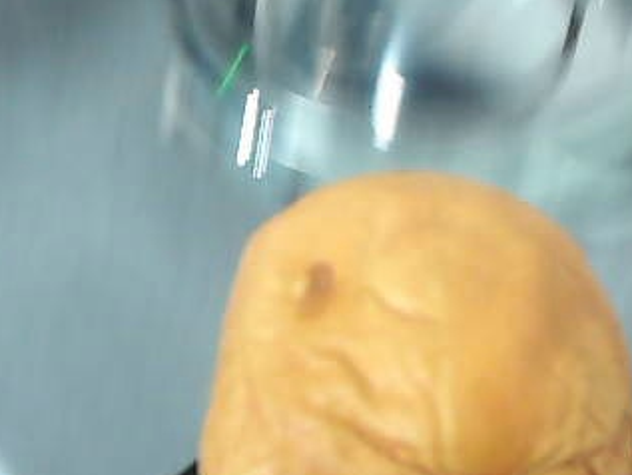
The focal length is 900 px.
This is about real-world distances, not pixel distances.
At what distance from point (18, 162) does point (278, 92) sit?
221 mm

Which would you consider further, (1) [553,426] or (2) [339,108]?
(2) [339,108]

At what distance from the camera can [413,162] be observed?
34.3 cm

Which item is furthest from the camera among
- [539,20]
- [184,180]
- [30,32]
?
[30,32]

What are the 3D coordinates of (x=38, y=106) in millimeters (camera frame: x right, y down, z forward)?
(-149, -71, 514)

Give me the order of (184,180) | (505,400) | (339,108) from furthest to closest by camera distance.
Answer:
(184,180), (339,108), (505,400)

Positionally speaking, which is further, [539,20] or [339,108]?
[539,20]

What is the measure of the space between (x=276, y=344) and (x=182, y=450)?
0.368m

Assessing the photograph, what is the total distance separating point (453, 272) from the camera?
0.305 ft

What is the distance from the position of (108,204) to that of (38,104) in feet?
0.240

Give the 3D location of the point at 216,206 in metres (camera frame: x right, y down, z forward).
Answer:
(-0.051, -0.016, 0.477)

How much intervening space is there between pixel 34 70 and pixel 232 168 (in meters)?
0.129

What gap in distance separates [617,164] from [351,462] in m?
0.277

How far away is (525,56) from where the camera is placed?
0.447m

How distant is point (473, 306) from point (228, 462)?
0.029m

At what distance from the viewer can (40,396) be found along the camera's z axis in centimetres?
46.7

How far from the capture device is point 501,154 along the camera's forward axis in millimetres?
337

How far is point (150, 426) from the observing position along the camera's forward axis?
452mm

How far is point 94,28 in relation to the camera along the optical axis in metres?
0.522

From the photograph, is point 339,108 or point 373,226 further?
point 339,108

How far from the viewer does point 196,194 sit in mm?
482

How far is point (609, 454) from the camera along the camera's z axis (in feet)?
0.289

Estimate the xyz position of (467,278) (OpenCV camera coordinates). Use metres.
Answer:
(0.016, 0.004, 0.092)
